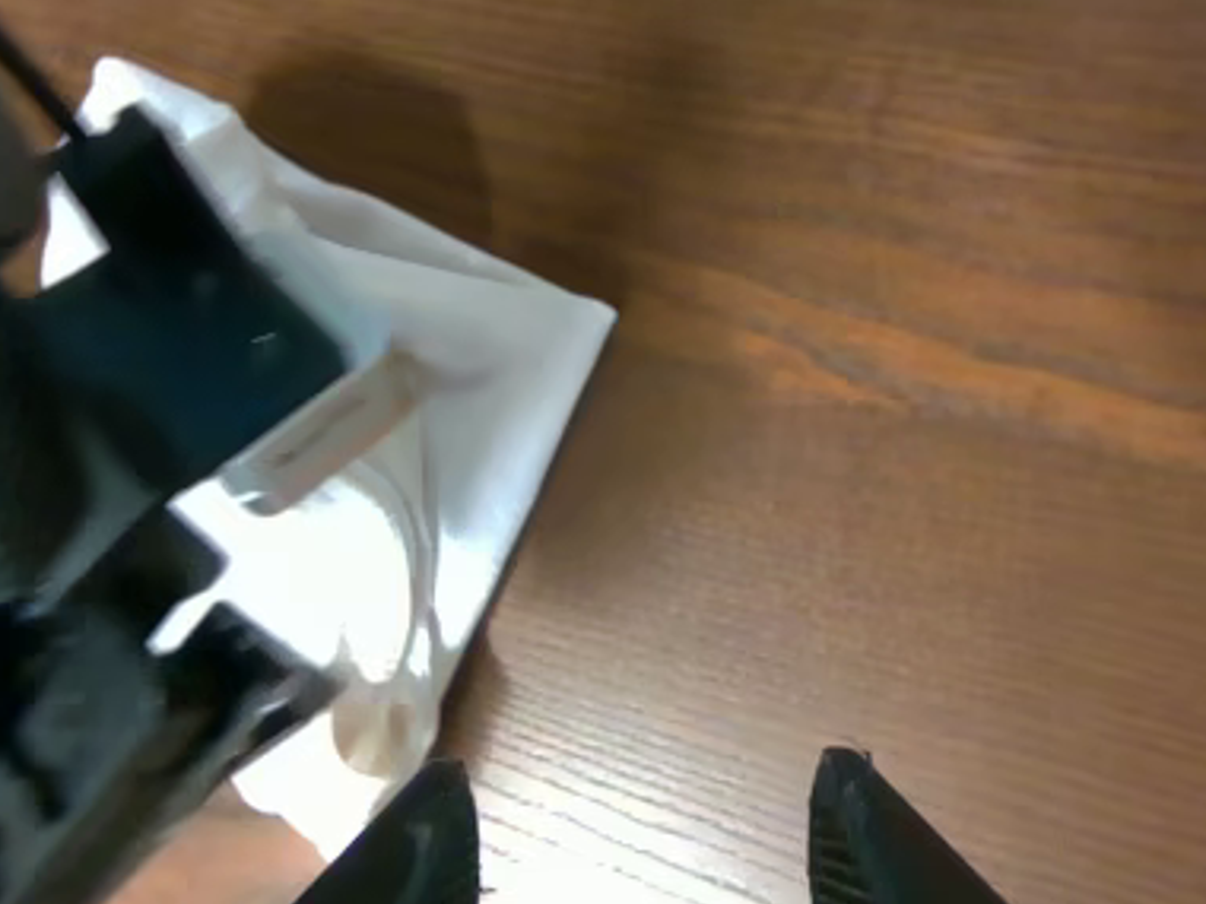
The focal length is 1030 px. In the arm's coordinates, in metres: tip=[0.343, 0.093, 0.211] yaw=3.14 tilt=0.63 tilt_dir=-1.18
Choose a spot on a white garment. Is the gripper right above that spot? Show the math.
White garment: pixel (477, 369)
Going straight down, the gripper lands at: (837, 684)
Gap right in the image ≈ -0.117 m
Gap up in the image ≈ 0.102 m
Image right, in the arm's axes = (cos(yaw), sin(yaw)) = (cos(3.14), sin(3.14)) = (-1.000, 0.002)
Image up, in the arm's axes = (-sin(yaw), cos(yaw)) = (-0.002, -1.000)
Move = gap right × image right + gap up × image up = -0.117 × (-1.000, 0.002) + 0.102 × (-0.002, -1.000) = (0.117, -0.102) m
Goal = tip + move = (0.343, 0.093) + (0.117, -0.102) = (0.460, -0.009) m
Distance to move = √(0.117² + (-0.102)²) = 0.155 m
Lined up (within 0.02 m)? 0.155 ≥ 0.02, so no
